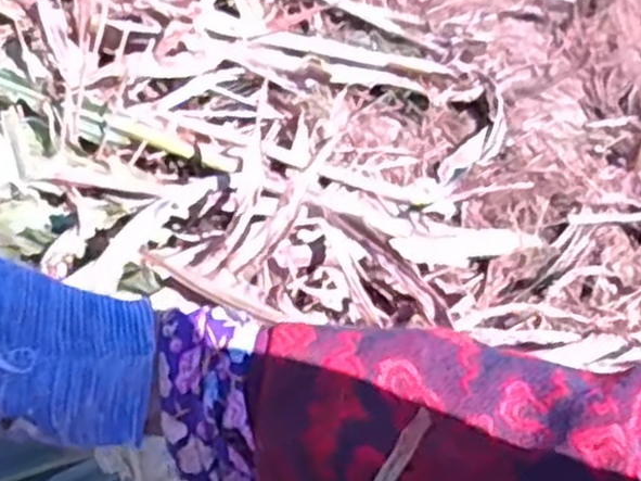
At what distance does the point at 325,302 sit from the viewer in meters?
0.959

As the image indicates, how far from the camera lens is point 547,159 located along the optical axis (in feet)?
4.095

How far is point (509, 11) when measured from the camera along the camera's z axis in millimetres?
1494

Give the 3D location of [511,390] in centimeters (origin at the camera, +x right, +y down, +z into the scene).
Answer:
(6.3, 5.2, 28.7)

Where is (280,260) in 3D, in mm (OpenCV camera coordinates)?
(-51, 26, 984)

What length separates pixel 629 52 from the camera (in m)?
1.462

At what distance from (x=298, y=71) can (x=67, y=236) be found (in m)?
0.543

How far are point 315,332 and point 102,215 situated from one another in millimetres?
661

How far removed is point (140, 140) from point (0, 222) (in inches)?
9.14

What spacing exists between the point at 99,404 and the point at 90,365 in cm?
1.6

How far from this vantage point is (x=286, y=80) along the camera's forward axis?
127.0 centimetres

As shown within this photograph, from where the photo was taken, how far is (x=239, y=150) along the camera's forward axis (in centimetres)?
113.1

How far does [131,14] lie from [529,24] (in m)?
0.673

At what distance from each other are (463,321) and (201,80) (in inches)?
21.46

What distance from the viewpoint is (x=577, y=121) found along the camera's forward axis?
1335 mm

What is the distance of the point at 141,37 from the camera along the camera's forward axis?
1205 millimetres

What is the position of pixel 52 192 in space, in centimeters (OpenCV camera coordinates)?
(-33.8, -5.8, 102.5)

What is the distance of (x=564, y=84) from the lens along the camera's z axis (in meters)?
1.394
